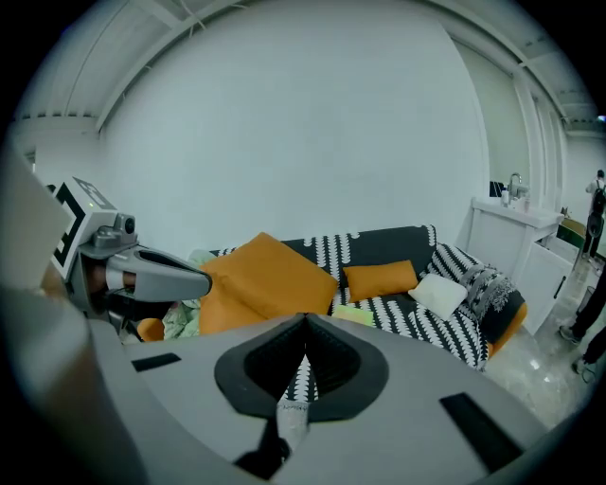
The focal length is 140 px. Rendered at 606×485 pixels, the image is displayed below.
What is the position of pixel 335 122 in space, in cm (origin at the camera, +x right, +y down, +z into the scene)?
(16.1, -64.2, 61.4)

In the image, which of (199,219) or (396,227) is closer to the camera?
(396,227)

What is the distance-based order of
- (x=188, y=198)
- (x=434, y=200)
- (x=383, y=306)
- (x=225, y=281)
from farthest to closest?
(x=188, y=198)
(x=434, y=200)
(x=383, y=306)
(x=225, y=281)

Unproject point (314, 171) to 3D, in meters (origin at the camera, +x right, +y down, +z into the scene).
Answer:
(0.052, -0.386, 0.714)

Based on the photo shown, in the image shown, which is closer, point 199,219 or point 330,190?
point 330,190

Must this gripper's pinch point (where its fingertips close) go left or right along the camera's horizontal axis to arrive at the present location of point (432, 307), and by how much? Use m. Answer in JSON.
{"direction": "right", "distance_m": 0.542}

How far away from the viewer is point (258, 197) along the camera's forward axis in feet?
2.587

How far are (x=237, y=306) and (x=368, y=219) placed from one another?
0.786 m

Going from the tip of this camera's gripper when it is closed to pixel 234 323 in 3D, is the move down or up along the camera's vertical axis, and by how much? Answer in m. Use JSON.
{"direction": "down", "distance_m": 0.258}

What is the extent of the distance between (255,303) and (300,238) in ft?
1.489

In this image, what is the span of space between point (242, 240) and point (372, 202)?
819 millimetres

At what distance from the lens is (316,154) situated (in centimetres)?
68.3

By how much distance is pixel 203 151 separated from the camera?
720mm

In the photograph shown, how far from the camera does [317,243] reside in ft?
2.585

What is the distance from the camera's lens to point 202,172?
768 mm

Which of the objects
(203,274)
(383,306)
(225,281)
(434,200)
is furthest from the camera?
(434,200)

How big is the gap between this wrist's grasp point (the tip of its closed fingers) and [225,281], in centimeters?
52.2

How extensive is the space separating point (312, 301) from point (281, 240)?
420 mm

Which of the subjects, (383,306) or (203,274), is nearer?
(203,274)

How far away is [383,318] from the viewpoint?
20.50 inches

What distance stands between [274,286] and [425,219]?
940 mm

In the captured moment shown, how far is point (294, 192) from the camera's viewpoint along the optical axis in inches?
29.95

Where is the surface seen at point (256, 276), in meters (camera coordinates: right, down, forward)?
(-0.201, 0.131, 0.562)

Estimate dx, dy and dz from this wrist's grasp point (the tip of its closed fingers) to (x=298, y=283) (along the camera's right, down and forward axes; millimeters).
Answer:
(-21, 122, 513)

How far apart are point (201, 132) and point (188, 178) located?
32.8cm

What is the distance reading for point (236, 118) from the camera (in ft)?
2.102

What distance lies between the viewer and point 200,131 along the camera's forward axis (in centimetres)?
67.3
